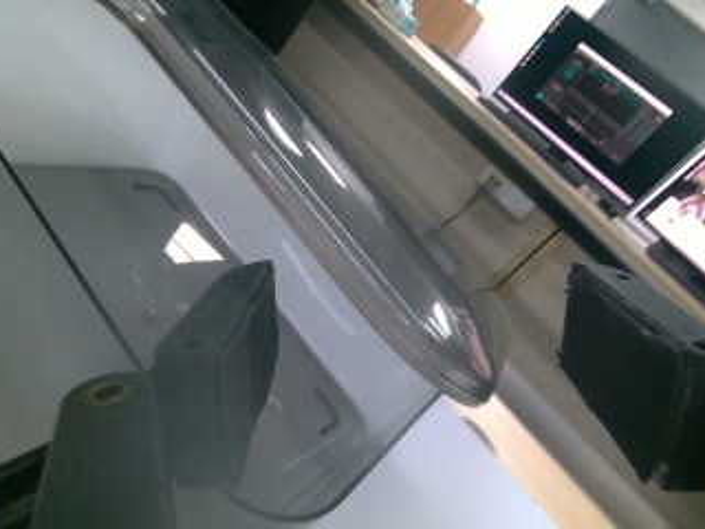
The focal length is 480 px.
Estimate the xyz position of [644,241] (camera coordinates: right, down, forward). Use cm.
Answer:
(92.0, -7.3, 145.2)

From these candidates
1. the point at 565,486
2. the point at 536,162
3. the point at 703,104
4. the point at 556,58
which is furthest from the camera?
the point at 556,58

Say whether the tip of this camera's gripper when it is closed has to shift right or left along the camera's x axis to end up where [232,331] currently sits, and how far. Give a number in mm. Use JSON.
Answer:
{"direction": "left", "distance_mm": 33}

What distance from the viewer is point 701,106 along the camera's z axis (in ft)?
4.475

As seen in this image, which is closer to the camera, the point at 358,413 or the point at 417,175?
the point at 358,413

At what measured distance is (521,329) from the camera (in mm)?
1421

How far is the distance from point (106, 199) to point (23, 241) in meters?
0.060

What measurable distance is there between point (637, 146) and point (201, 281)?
158.5cm

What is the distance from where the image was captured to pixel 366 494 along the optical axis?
237 millimetres

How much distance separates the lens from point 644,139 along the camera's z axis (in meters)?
1.445

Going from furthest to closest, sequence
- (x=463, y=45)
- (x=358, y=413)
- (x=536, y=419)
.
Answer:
(x=463, y=45)
(x=536, y=419)
(x=358, y=413)

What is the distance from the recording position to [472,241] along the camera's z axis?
1.421 m

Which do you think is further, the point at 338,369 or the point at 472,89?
the point at 472,89

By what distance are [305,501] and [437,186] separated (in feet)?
4.277

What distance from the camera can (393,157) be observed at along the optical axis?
1.499m

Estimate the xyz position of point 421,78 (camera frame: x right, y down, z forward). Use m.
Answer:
(0.155, -0.412, 1.050)

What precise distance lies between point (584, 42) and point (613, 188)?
474 mm

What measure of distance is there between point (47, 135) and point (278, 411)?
0.694ft

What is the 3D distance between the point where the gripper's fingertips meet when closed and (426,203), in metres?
1.391

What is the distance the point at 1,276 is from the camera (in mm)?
209

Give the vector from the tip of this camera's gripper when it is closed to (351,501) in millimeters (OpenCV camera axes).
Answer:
(-15, 108, 118)

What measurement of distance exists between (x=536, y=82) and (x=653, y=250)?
2.184 ft

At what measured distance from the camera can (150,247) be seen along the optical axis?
0.273m

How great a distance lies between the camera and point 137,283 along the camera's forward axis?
0.249m

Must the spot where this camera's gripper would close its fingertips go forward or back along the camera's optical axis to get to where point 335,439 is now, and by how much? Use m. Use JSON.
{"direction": "forward", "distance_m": 0.140}

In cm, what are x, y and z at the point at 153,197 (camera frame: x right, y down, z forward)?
(-12.4, -4.2, 30.5)

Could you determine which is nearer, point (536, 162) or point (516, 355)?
point (536, 162)
